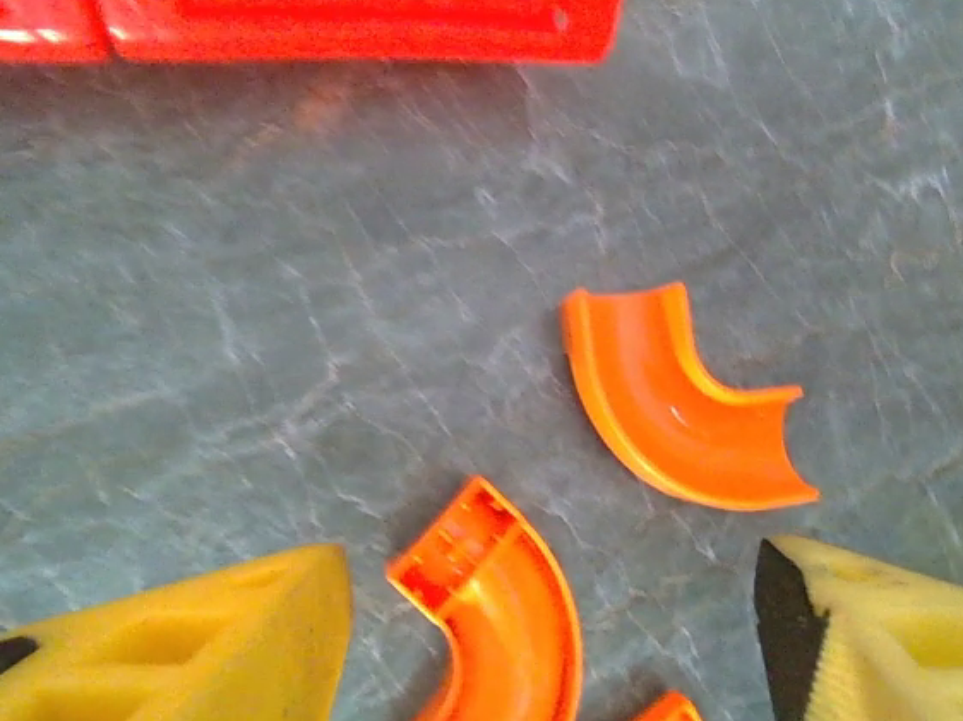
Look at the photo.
Relative to the jaws and in their own frame, the dark orange curved lego at x=669, y=708 is 1.2 inches right, 3.7 inches down and 1.7 inches forward.
